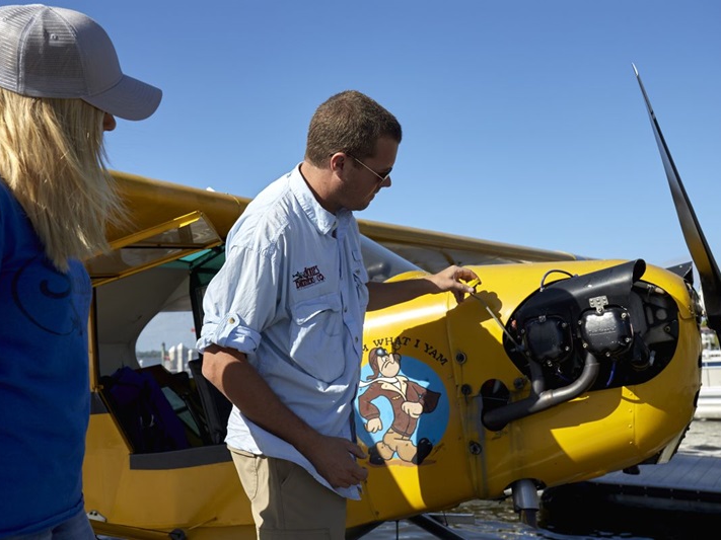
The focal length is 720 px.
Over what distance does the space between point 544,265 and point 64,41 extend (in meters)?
2.24

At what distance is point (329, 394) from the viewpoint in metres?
1.89

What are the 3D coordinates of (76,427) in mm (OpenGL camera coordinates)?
(-526, -291, -1331)

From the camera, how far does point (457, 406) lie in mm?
2833

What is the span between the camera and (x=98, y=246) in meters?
1.34

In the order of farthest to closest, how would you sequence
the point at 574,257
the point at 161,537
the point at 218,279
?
the point at 574,257 → the point at 161,537 → the point at 218,279

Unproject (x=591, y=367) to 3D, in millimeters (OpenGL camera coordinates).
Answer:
(832, -350, -2625)

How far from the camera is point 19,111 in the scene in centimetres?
124

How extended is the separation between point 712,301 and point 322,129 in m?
1.95

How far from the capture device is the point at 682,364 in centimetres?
266

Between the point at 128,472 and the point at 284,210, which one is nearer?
the point at 284,210

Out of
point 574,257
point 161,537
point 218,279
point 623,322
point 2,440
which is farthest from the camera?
point 574,257

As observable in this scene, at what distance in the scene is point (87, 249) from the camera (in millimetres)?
1307

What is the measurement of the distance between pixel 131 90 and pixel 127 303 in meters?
4.69

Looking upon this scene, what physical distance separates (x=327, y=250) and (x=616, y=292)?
1235mm

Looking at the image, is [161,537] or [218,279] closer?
[218,279]

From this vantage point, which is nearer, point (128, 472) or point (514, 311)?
point (514, 311)

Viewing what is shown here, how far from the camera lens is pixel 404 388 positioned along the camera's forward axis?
9.34ft

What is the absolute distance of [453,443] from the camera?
281 centimetres

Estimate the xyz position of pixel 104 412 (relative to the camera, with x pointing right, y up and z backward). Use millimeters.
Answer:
(-1239, -693, -3487)

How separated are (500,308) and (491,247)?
6.00 m

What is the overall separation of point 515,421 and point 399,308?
0.65 m

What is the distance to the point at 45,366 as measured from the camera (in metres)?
1.24
